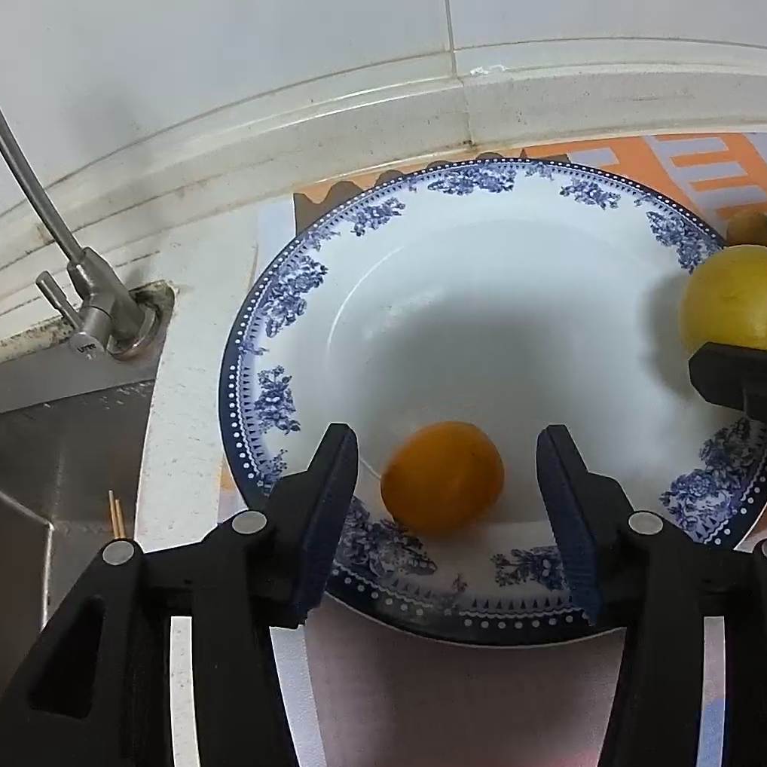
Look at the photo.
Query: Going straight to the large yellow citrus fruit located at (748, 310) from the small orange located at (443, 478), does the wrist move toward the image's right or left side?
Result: right
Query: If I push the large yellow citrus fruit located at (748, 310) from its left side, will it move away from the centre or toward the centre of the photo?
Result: away from the centre
